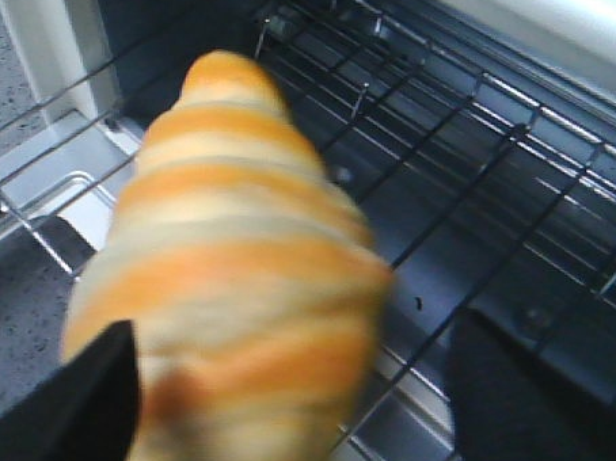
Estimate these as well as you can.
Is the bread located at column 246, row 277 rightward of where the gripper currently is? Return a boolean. False
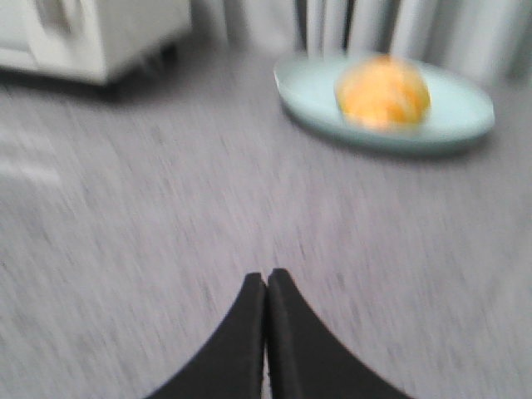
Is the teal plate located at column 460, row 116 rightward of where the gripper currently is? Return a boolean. True
